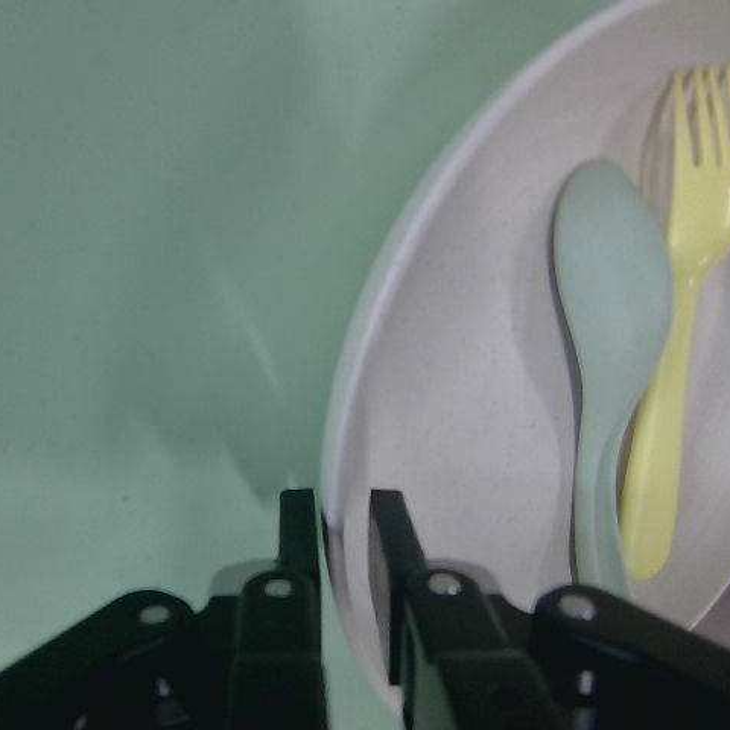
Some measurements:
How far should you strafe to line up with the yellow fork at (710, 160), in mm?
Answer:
right by 97
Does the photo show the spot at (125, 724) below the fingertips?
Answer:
Yep.
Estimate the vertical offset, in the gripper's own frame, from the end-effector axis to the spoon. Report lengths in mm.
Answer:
up by 57
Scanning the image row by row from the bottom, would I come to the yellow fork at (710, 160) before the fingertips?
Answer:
Nope.
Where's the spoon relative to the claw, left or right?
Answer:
right
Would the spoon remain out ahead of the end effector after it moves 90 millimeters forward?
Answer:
Nope.
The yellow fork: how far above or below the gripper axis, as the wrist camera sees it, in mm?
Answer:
up by 84
